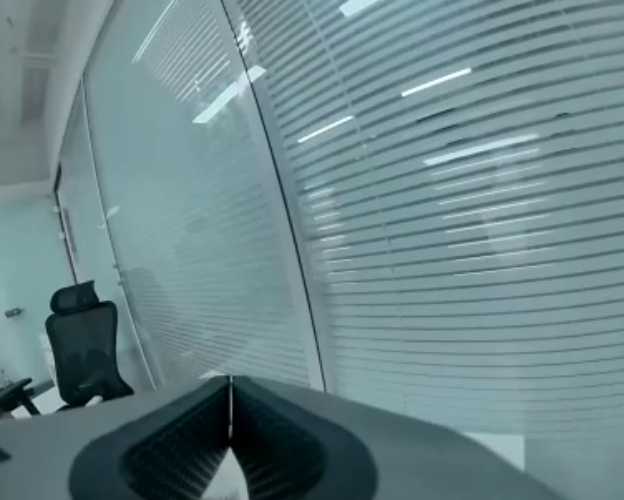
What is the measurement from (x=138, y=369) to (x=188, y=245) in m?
1.061

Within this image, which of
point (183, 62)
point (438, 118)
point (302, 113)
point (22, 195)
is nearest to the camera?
point (438, 118)

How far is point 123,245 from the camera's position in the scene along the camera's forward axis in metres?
0.910

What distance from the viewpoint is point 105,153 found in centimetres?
84.6

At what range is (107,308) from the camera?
3.358 feet

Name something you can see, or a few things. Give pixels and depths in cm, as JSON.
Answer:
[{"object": "black office chair", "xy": [82, 341], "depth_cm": 93.8}]

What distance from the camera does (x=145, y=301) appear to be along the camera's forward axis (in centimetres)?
90.9

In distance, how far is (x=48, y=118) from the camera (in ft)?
4.646

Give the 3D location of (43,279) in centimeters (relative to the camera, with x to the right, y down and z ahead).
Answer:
(-272.6, 33.6, 164.1)

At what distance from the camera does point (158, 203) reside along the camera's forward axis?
70.1cm

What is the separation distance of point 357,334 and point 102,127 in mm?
1326

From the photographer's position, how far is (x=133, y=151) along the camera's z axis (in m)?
0.721

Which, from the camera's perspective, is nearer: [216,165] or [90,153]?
[216,165]

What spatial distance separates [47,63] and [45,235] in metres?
1.808

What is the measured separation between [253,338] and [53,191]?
10.083 feet

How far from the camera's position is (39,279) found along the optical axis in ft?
5.232

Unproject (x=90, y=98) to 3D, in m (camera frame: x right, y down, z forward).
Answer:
(-1.097, -0.824, 0.850)

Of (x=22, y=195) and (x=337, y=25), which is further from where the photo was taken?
(x=22, y=195)
